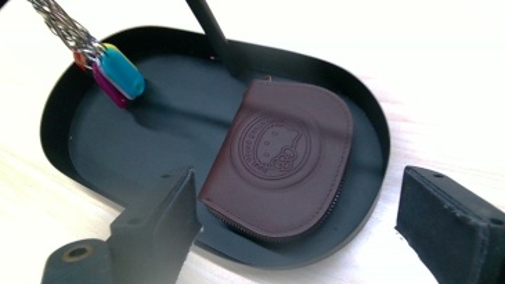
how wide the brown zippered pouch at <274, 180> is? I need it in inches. 3.2 in
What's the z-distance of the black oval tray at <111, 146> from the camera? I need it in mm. 268 mm
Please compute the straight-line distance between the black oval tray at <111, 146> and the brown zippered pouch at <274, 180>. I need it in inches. 6.6 in
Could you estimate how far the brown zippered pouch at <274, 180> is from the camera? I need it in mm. 191 mm
